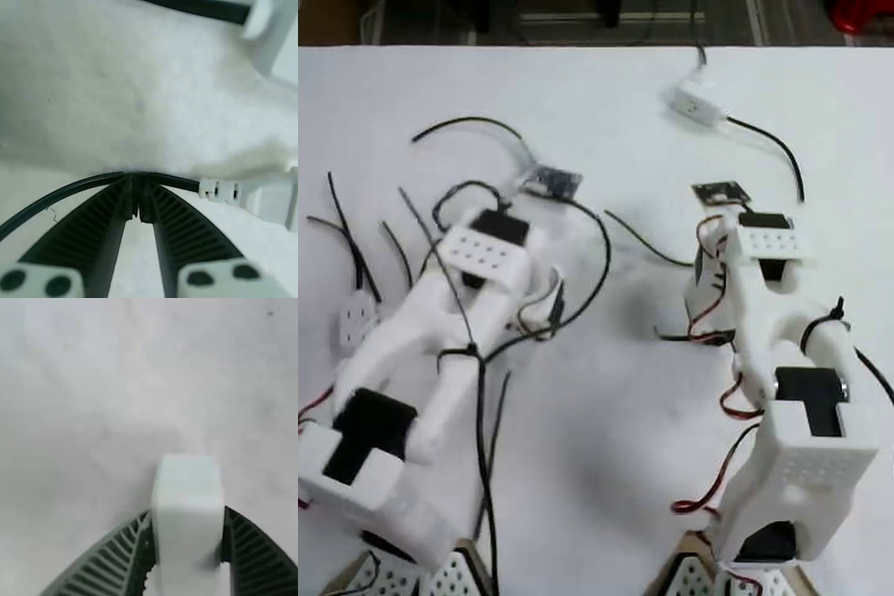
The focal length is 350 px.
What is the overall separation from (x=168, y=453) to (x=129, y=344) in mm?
44

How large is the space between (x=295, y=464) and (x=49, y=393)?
10.1cm

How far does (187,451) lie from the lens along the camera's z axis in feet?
0.471

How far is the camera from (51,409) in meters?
0.144

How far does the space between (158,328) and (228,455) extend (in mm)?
56

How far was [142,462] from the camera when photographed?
14.7 centimetres

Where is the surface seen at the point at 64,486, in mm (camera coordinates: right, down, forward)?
(-35, 17, 154)

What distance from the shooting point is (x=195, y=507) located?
0.105m

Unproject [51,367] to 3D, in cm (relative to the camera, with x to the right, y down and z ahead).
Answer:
(-3.6, -3.0, 13.8)

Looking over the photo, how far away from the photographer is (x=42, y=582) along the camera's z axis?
0.571 ft

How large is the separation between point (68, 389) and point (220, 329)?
0.061m

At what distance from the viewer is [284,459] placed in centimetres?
14.0

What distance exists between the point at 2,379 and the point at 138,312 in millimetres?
58

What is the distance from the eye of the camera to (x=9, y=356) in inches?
5.48

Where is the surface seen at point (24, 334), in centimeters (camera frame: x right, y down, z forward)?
(-4.5, -4.1, 13.6)

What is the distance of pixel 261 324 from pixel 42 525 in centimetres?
12.3

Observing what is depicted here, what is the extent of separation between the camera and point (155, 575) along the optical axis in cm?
16.6

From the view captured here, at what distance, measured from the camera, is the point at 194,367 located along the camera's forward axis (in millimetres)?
132
